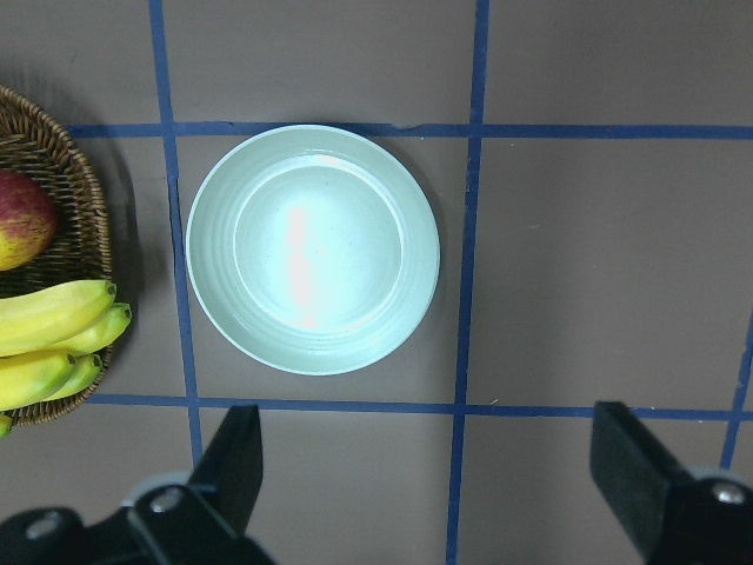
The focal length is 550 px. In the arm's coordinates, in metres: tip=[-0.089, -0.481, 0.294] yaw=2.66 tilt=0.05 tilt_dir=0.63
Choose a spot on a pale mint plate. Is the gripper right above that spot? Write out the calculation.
Pale mint plate: at (312, 241)
Spot straight below the gripper: (417, 239)
Offset right in the image ≈ -0.083 m
Offset up in the image ≈ -0.001 m
Image right, in the arm's axes = (cos(yaw), sin(yaw)) = (cos(2.66), sin(2.66)) = (-0.886, 0.463)
Image up, in the arm's axes = (-sin(yaw), cos(yaw)) = (-0.463, -0.886)
Move = offset right * image right + offset up * image up = -0.083 * (-0.886, 0.463) + (-0.001) * (-0.463, -0.886) = (0.074, -0.038) m
Goal = tip + move = (-0.089, -0.481) + (0.074, -0.038) = (-0.015, -0.519) m
Distance to move = sqrt(0.074^2 + (-0.038)^2) = 0.083 m
Lined up (within 0.02 m)? 0.083 >= 0.02, so no
